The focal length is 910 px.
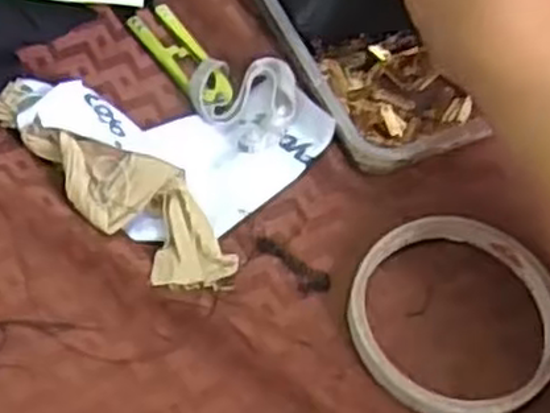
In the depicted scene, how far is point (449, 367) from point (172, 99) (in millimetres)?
172

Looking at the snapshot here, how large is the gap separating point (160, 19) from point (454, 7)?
150 mm

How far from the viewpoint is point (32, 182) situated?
387mm

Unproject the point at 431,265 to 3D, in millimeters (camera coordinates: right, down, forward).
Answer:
(67, 25, 396)

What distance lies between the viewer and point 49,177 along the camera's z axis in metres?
0.39

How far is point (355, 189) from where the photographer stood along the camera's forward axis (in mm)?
412

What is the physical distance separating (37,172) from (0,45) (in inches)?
2.25

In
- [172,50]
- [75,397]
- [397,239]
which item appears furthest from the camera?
[172,50]

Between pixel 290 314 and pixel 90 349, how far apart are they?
83 millimetres

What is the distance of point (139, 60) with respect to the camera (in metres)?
0.43

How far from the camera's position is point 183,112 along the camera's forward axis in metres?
0.42

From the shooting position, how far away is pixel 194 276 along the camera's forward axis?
0.37m

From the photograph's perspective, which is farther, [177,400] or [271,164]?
[271,164]

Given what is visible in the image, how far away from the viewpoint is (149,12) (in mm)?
440

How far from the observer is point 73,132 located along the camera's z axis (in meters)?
0.38

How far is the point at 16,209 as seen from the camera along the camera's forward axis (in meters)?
0.38

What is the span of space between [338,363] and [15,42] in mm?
195

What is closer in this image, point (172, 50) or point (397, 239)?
point (397, 239)

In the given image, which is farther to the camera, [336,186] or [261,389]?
[336,186]

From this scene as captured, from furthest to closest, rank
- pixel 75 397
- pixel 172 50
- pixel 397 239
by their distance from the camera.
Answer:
pixel 172 50, pixel 397 239, pixel 75 397

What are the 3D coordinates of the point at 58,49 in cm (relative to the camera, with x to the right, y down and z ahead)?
(-10.4, -7.5, 42.8)

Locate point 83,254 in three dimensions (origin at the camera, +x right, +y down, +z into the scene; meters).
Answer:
(-0.080, 0.020, 0.373)

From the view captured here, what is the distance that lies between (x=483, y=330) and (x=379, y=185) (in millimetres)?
80
